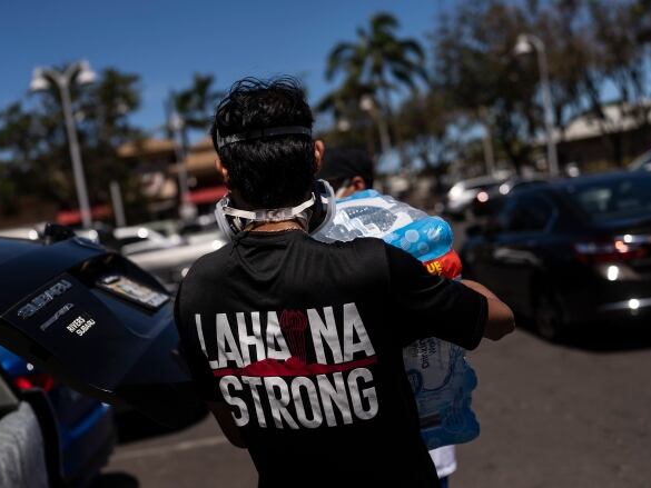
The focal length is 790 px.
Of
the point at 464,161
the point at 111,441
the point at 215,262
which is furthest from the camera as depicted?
the point at 464,161

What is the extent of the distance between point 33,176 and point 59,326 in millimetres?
35289

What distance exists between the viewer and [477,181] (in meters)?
31.5

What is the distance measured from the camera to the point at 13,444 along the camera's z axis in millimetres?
2755

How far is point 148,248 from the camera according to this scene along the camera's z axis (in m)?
14.9

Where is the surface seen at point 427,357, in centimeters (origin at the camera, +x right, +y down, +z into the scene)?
(25, 28, 197)

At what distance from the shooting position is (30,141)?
33.8 metres

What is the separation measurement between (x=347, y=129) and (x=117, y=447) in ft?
153

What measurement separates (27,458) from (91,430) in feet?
4.60

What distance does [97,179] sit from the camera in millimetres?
34716

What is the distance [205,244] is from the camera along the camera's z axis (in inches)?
523

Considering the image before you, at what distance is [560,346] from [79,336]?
6.08 metres

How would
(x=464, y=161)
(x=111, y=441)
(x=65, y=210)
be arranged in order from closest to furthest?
(x=111, y=441) → (x=65, y=210) → (x=464, y=161)

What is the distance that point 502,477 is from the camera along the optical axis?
14.6 ft

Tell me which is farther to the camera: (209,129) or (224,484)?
(224,484)

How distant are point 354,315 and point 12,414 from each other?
2.00 meters

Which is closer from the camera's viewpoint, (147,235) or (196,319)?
(196,319)

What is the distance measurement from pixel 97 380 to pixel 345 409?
62 cm

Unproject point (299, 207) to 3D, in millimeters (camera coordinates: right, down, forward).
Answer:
(-61, -87, 1859)

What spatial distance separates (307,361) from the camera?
1.79 m

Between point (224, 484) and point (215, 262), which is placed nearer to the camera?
point (215, 262)

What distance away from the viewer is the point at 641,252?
6317 mm

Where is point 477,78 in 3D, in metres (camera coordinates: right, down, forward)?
(6.97, -7.60, 36.34)
